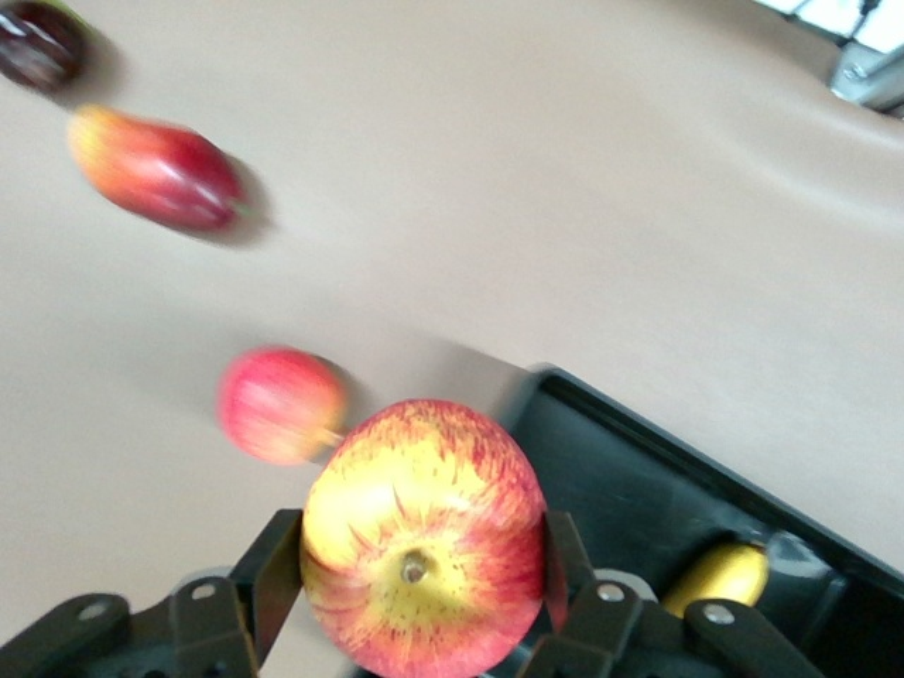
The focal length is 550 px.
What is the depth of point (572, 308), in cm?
41.1
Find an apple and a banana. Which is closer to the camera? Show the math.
Apple: at (421, 521), depth ≈ 13.7 cm
Banana: at (732, 571), depth ≈ 38.6 cm
Compare the depths: 13.7 < 38.6
Closer: apple
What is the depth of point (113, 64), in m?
0.403
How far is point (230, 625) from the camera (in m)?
0.097
